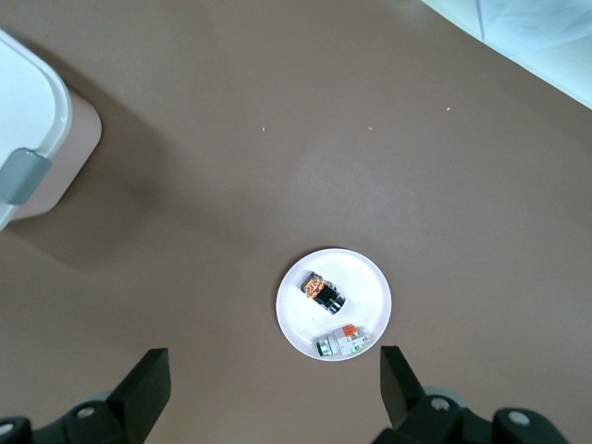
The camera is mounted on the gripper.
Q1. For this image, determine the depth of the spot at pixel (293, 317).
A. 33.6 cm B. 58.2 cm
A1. B.

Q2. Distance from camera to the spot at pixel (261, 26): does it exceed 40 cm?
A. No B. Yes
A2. B.

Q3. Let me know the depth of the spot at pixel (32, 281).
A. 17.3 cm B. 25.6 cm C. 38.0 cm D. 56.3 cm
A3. D.

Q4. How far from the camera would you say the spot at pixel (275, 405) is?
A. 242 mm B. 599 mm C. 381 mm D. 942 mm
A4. B.

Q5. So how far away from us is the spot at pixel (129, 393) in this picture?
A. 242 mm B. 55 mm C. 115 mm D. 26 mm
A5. C.

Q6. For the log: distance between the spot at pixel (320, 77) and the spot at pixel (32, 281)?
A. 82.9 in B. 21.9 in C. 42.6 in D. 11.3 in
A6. B.

